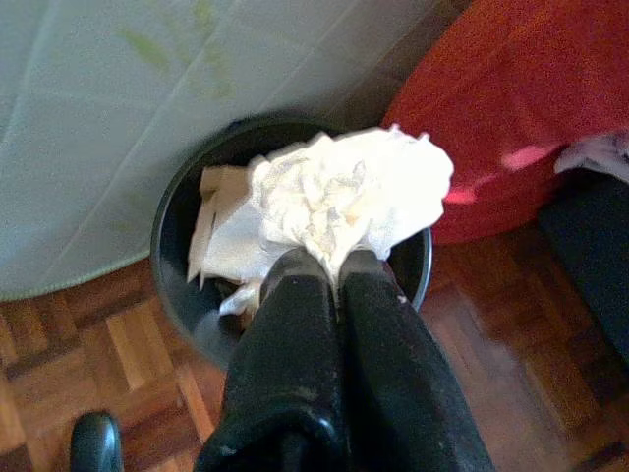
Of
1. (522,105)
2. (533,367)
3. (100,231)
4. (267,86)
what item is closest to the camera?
(522,105)

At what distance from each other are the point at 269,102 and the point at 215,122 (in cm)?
6.6

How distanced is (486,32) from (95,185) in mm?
409

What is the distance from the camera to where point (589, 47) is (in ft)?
0.829

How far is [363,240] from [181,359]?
26.40 inches

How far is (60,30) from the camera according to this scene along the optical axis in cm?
24.5

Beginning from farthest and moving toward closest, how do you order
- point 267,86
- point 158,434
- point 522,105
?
point 158,434 → point 267,86 → point 522,105

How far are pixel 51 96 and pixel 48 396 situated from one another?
582mm

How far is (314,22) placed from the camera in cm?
36.1

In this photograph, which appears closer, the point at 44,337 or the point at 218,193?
the point at 218,193

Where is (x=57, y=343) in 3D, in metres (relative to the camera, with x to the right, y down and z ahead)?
(-0.446, 0.191, 0.674)

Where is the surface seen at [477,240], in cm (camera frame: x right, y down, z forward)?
(35.1, 1.6, 84.9)

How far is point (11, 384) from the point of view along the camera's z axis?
0.656m

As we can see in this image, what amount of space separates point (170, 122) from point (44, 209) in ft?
0.569

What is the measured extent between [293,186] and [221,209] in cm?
36.9

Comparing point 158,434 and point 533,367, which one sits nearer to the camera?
point 158,434

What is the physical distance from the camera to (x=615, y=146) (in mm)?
475

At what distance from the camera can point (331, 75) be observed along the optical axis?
46.0 cm

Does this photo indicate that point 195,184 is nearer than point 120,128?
No

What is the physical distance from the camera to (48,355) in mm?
669

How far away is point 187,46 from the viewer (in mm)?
312

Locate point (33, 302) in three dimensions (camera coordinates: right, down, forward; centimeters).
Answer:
(-49.4, 12.2, 68.6)

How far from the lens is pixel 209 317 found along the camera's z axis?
44.8cm
